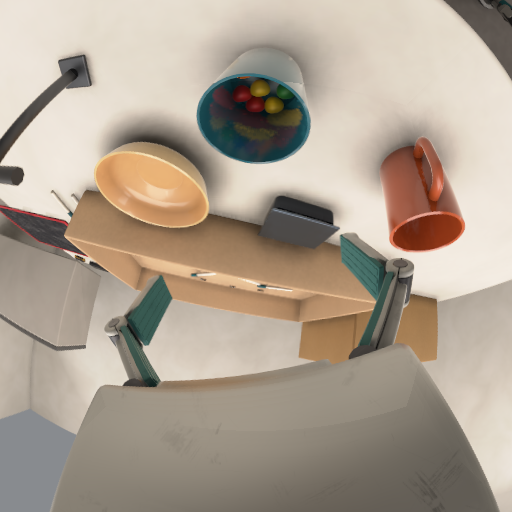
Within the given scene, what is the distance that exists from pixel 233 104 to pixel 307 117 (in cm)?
8.9

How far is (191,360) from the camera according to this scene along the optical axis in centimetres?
199.3

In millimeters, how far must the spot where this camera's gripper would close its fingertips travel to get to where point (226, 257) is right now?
213

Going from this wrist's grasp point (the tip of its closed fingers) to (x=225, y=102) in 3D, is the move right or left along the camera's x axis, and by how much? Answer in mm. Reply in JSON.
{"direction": "left", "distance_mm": 22}

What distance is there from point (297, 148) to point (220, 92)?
8.1cm

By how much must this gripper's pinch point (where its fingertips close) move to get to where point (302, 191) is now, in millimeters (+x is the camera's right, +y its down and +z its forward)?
(71, -103, 137)

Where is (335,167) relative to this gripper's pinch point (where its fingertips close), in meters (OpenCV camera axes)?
(0.103, -0.121, 0.080)

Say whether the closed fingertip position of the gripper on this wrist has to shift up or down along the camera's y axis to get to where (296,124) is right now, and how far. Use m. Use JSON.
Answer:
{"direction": "up", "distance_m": 0.112}

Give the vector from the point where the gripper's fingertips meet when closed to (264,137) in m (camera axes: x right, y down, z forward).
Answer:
(0.011, -0.110, -0.002)

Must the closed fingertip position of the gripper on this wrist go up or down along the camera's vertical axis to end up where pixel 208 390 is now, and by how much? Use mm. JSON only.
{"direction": "down", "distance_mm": 24}

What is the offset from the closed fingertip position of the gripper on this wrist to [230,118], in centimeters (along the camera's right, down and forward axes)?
(-1.8, -12.7, -0.8)

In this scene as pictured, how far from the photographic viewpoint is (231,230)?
0.398 m

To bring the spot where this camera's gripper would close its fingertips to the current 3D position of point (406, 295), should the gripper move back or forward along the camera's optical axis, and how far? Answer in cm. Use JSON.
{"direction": "back", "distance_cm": 6.8}

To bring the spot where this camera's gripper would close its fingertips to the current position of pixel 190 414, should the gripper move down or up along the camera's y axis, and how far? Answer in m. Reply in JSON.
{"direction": "down", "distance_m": 0.028}

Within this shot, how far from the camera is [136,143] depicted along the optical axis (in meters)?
0.214

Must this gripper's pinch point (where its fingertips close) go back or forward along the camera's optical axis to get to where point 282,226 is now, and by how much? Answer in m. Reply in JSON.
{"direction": "forward", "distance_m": 0.169}

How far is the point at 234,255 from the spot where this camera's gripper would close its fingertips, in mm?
215

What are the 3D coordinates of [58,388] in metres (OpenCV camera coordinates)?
(-2.192, 1.470, 1.452)

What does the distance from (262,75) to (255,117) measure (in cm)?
9.0

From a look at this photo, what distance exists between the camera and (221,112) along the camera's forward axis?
155 millimetres
